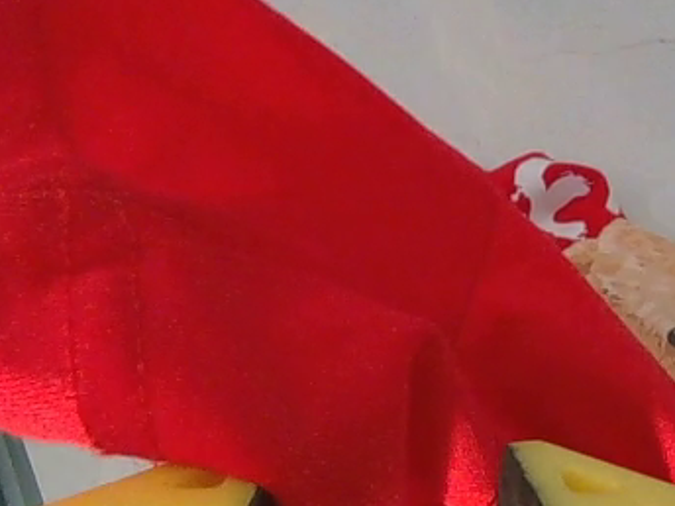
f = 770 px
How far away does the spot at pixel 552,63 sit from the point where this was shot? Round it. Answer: approx. 42 centimetres
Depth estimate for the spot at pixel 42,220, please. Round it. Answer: approx. 10 centimetres
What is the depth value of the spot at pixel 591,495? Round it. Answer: approx. 8 centimetres
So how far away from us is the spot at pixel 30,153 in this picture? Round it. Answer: approx. 10 centimetres
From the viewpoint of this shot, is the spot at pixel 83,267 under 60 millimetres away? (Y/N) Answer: N
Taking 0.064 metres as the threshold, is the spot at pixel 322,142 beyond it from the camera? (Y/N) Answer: Y
